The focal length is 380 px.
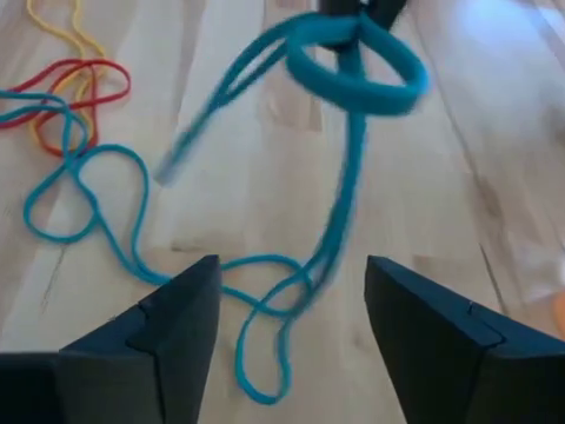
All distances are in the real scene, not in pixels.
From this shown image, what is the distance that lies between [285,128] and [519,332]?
0.185 m

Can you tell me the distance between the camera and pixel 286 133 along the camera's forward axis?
0.231m

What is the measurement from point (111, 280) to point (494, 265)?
0.194 metres

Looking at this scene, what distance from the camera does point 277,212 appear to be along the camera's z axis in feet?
0.646

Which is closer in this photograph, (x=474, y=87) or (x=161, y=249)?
(x=161, y=249)

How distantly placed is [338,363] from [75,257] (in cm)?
12.0

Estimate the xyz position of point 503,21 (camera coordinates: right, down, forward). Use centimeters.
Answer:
(22.1, -19.1, 39.2)

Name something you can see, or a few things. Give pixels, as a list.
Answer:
- teal rubber band [354,71]

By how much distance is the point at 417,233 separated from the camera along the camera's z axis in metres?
0.212

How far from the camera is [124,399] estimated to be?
46mm

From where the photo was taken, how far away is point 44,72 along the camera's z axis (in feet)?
0.691

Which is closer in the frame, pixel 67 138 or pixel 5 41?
pixel 67 138

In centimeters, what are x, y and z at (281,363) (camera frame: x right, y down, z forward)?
(0.0, 6.1, 15.6)

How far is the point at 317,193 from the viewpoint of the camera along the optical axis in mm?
210

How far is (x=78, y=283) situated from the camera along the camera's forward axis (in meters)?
0.153

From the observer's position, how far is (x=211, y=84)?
0.240 metres

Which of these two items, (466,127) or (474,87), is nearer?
(466,127)

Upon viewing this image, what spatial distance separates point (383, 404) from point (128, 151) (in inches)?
6.56
